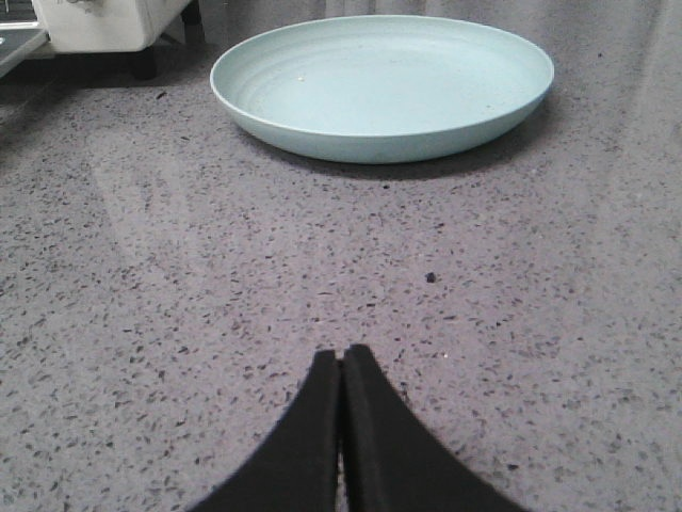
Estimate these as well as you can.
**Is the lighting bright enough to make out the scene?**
Yes, the scene is lit well enough to see clearly.

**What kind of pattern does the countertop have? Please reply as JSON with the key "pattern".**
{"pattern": "speckled"}

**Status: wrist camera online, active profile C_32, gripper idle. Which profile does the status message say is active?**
C_32

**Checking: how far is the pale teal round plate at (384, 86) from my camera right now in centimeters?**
35.2

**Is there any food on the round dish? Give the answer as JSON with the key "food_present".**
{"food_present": false}

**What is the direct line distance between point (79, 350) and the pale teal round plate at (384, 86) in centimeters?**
25.2

